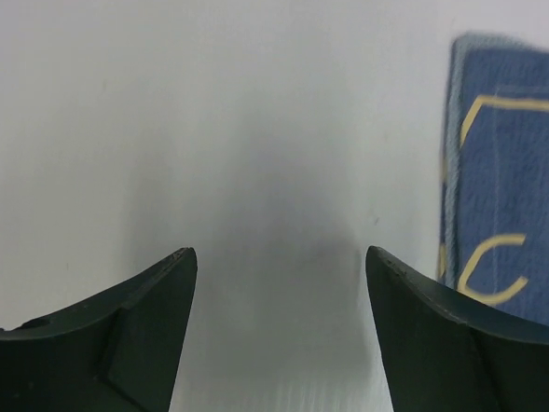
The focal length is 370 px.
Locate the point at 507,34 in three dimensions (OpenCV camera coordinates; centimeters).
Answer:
(11.4, -8.3, 17.6)

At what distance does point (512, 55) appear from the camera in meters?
0.171

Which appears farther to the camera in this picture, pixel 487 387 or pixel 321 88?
pixel 321 88

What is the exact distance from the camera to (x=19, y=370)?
0.052m

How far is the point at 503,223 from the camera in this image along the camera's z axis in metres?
0.158

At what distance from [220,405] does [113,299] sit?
8.4cm

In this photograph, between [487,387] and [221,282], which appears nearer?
[487,387]

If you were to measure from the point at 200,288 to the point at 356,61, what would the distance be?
0.128 metres

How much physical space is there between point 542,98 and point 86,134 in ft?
0.695

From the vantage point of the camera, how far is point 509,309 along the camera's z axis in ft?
0.498

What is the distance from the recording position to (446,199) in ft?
0.531

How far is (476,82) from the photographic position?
0.169 metres

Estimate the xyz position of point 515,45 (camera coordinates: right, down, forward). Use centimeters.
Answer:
(11.7, -7.8, 17.5)

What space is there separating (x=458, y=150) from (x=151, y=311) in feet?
0.476

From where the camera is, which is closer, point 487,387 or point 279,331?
point 487,387

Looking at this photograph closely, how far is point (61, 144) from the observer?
0.552 ft

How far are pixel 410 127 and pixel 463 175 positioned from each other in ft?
0.106

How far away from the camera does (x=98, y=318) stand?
0.254 ft

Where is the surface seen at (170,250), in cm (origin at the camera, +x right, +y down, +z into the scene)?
(-4.6, 1.9, 16.0)

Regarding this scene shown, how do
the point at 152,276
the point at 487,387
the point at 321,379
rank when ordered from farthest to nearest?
the point at 321,379 > the point at 152,276 > the point at 487,387

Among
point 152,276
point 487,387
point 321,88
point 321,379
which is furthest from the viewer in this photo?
point 321,88

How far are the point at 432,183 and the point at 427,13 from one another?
8.6cm

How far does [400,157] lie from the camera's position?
0.166 m
